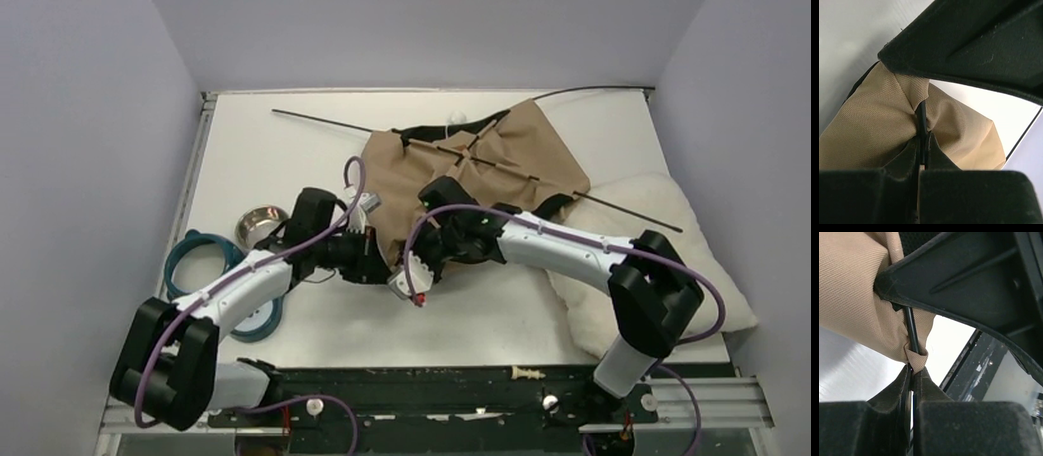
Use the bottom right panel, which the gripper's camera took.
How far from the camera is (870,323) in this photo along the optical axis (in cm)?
10.4

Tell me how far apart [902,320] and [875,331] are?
0.03 meters

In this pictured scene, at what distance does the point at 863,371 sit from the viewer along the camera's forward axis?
0.21 meters

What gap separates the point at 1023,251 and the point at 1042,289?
0.062 ft

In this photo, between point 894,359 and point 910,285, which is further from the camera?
point 894,359

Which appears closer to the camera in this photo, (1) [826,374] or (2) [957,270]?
(2) [957,270]

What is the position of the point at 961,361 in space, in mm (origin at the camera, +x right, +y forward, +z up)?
(60, 356, -34)

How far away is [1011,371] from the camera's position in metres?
0.53

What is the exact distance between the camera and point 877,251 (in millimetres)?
104

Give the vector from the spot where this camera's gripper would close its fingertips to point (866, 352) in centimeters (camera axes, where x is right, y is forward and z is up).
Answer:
(-6.3, 6.0, 1.1)

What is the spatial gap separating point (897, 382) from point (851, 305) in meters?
0.05

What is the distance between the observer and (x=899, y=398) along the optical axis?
0.08 metres

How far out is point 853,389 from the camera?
0.20 meters

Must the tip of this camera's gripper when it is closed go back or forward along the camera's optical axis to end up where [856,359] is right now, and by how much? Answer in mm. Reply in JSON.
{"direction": "forward", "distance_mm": 52}

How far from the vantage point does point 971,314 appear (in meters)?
0.11

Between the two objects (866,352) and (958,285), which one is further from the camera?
(866,352)

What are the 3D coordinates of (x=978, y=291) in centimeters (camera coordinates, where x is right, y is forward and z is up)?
(2.6, 10.2, 2.9)

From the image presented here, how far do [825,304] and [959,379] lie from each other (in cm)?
29.9

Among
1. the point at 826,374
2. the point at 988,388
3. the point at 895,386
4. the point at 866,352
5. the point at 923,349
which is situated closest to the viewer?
the point at 895,386

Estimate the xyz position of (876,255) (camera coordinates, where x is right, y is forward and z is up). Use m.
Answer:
(-0.031, 0.103, 0.050)

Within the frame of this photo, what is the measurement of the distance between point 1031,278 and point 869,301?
8.0cm

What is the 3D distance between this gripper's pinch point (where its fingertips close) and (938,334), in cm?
15.2

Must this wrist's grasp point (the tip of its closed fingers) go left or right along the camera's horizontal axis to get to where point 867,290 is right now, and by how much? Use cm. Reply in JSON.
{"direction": "left", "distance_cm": 2.2}

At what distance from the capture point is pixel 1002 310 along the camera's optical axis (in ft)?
0.34

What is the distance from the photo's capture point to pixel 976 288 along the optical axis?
102 millimetres

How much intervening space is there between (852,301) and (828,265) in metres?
0.02

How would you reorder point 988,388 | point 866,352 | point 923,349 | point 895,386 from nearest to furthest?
point 895,386 → point 923,349 → point 866,352 → point 988,388
